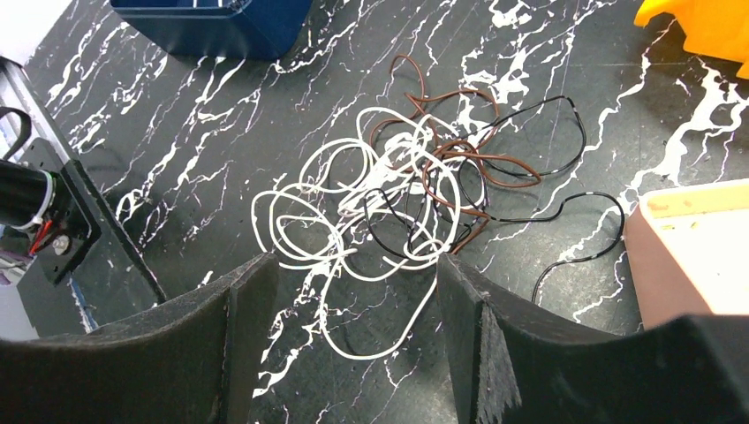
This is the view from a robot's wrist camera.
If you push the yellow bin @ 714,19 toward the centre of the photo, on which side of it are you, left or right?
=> right
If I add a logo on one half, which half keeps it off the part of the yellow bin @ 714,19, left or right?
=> left
